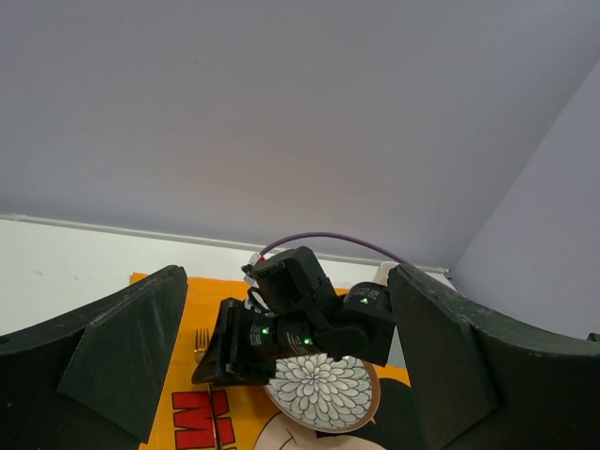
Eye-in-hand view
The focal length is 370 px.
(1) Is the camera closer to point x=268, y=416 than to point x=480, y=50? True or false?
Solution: true
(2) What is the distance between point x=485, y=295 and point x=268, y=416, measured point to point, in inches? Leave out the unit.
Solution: 29.8
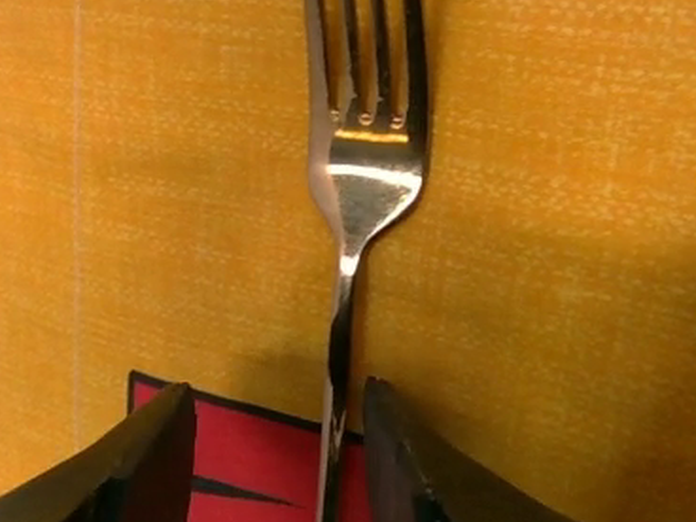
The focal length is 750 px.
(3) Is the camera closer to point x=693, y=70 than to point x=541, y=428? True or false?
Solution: true
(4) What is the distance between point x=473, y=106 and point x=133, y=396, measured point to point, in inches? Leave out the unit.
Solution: 4.1
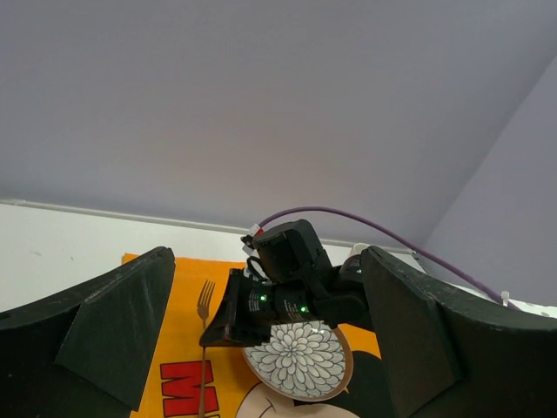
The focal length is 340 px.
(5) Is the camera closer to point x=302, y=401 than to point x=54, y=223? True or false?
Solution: true
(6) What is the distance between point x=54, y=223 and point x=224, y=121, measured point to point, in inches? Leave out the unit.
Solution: 15.4
